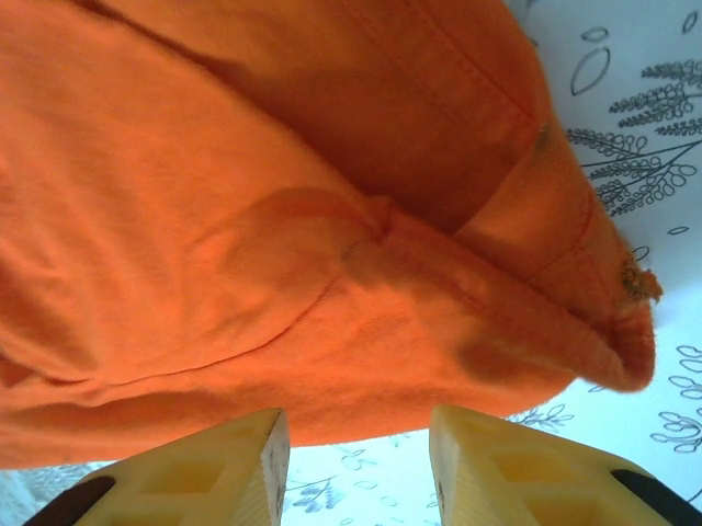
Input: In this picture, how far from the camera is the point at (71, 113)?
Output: 12.7cm
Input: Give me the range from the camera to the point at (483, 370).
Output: 10.4cm
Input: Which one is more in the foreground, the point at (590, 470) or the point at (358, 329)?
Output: the point at (590, 470)
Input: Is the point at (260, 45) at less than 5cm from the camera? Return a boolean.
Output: false
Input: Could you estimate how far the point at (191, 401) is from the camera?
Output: 17.7cm
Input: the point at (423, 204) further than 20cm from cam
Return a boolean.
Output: false
